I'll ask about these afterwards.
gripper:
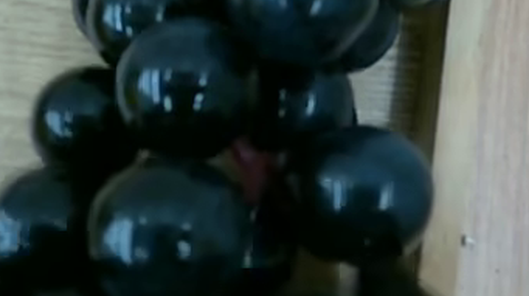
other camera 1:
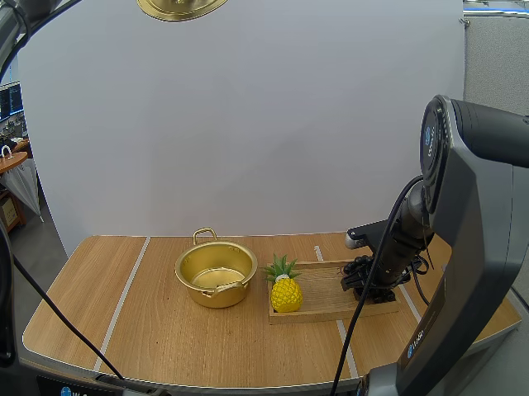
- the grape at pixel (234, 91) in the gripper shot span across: 0.8 inches
